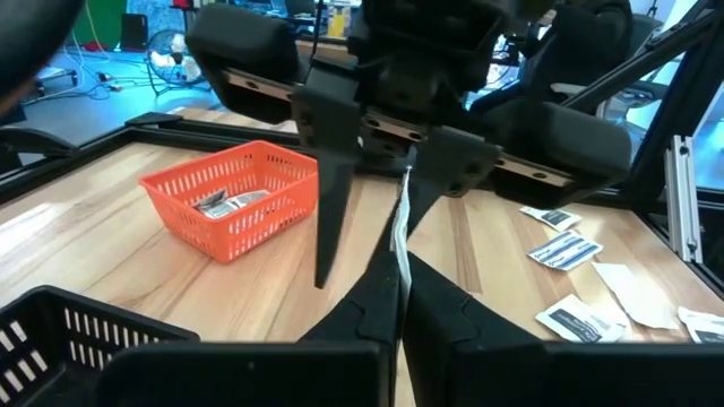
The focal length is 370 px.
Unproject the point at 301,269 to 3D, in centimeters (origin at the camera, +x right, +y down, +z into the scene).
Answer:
(-5.9, 5.9, 34.2)

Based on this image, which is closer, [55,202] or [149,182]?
[149,182]

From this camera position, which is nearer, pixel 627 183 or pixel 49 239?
pixel 49 239

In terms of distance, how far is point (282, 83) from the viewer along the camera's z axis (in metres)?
0.159

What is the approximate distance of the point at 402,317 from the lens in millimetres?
86

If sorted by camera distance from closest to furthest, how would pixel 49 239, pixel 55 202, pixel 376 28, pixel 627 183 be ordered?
pixel 376 28 → pixel 49 239 → pixel 55 202 → pixel 627 183

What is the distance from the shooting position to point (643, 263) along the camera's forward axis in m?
0.397

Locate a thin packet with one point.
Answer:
(398, 231)

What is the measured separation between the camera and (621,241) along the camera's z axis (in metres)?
0.433

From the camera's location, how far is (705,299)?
0.354 m

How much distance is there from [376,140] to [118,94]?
434.6 centimetres

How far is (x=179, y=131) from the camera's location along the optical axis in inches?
22.53

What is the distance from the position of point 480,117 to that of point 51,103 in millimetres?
4266

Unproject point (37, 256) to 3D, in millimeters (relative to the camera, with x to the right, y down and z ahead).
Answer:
(-294, 44, 326)

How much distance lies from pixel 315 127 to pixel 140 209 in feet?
1.084

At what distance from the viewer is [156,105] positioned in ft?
11.095

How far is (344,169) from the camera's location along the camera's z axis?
0.173 m

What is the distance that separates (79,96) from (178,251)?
414.9cm
